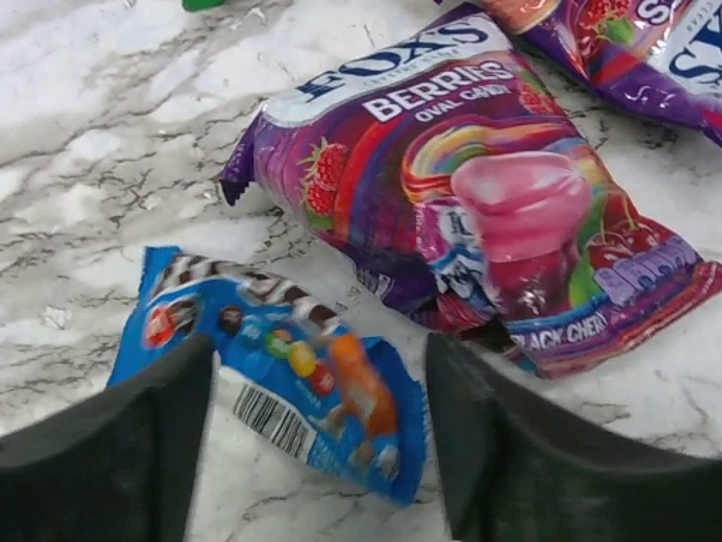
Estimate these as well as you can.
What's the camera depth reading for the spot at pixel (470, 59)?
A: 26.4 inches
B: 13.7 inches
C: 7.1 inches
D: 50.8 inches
C
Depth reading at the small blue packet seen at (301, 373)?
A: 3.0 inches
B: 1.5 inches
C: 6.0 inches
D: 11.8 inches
C
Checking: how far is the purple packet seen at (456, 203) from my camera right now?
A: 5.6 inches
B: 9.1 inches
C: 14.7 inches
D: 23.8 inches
A
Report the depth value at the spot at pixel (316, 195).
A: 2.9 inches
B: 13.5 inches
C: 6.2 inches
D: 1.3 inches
C
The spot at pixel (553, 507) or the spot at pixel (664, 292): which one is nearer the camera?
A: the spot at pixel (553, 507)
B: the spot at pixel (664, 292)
A
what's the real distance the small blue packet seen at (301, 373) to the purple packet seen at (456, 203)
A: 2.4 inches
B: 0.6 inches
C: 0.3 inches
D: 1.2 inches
A
